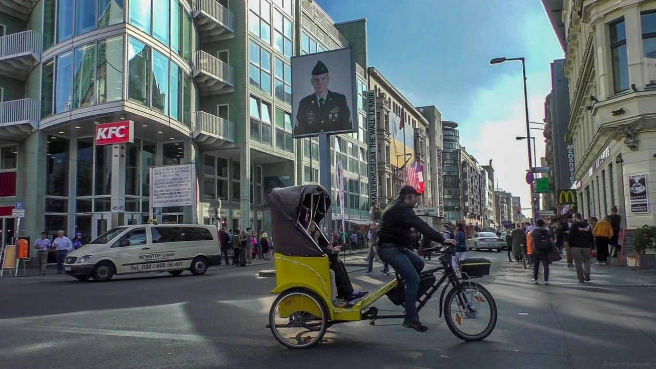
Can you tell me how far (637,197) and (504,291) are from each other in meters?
8.04

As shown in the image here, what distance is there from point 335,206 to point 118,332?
1506 inches

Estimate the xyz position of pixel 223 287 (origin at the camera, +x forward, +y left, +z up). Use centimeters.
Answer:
(1297, 267, -264)

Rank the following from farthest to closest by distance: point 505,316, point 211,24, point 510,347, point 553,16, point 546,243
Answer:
1. point 553,16
2. point 211,24
3. point 546,243
4. point 505,316
5. point 510,347

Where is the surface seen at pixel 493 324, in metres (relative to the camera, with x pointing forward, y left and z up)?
(5.98, -1.95, -1.65)

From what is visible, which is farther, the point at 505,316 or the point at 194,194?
the point at 194,194

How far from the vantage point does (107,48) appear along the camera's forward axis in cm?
2295

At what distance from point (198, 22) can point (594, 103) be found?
21556mm

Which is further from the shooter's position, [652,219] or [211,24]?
[211,24]

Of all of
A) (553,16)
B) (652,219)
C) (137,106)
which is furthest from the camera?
(553,16)

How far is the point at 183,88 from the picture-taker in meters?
27.2

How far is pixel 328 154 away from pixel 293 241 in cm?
1183

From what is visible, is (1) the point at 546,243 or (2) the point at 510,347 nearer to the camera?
(2) the point at 510,347

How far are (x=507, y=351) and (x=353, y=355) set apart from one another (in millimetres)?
1671

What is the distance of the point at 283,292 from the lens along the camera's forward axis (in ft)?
19.8

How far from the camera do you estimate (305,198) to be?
6777 millimetres

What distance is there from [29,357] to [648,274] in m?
14.1

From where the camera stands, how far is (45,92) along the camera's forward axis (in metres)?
25.1

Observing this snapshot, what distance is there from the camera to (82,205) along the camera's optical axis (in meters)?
25.9

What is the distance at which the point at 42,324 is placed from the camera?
25.8 feet

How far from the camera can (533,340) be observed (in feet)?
19.9

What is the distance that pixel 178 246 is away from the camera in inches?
695

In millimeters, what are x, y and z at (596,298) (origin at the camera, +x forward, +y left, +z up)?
(9688, -5114, -2174)
